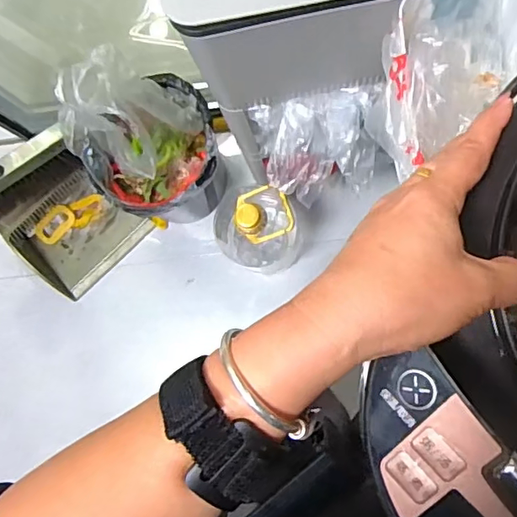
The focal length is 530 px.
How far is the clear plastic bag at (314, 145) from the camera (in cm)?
78.4
